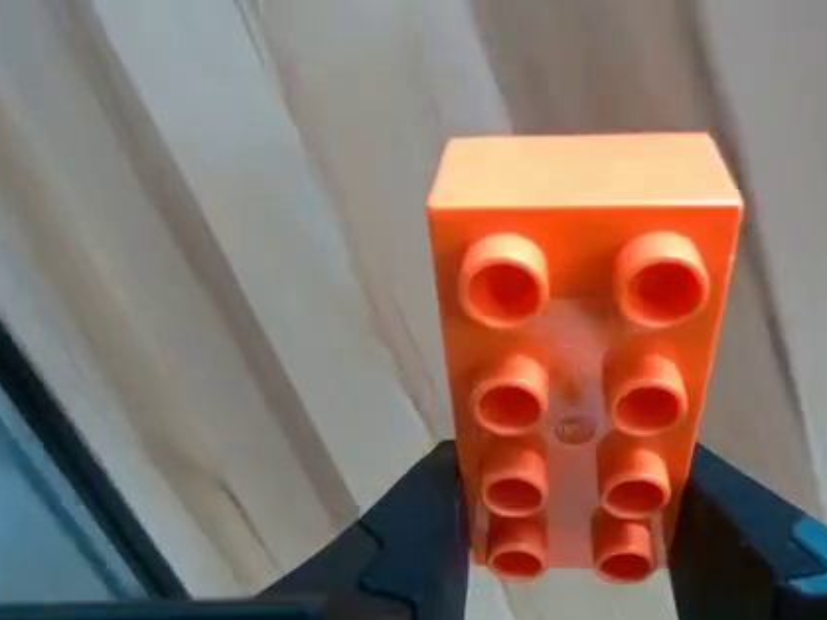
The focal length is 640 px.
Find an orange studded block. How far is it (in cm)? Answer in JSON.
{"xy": [585, 224], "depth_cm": 6.6}
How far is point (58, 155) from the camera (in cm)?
17.4
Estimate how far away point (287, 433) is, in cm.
19.8
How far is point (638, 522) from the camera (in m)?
0.09
